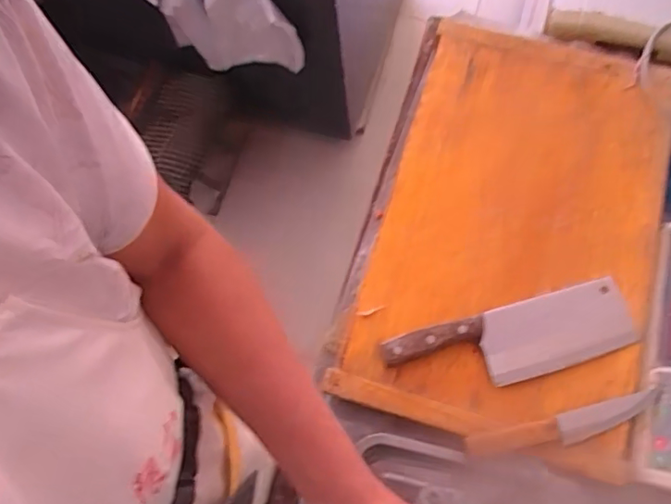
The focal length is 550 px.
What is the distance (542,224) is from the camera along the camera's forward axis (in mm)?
721

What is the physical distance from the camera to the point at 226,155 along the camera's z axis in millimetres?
1991

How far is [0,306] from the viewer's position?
23.2cm

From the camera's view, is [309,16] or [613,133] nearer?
[613,133]

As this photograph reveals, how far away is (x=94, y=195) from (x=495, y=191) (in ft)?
1.82

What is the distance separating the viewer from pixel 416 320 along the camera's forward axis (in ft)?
2.25

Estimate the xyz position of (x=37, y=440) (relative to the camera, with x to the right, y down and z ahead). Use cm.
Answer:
(-13.7, 8.7, 26.1)

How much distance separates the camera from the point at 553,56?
0.80 metres

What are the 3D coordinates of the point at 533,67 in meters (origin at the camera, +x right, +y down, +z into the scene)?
(0.294, -0.274, 0.797)

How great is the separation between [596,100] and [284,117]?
38.97 inches

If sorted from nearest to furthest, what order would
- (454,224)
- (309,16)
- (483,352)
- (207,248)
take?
(207,248)
(483,352)
(454,224)
(309,16)

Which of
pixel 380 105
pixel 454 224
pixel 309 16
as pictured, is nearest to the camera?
pixel 454 224

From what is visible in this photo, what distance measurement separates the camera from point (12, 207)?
23.7 centimetres

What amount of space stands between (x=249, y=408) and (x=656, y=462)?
48.5cm

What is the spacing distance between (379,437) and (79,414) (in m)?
0.42

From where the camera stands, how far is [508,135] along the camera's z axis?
2.534ft

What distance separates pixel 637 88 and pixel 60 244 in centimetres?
81.4

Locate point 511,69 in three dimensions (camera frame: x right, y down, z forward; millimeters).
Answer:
(261, -271, 799)

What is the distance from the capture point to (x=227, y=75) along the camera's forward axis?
1.51 meters

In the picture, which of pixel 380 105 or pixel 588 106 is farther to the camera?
pixel 380 105

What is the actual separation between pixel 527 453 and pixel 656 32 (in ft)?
2.18

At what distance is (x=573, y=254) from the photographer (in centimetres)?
70.2

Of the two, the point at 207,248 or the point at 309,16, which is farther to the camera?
the point at 309,16
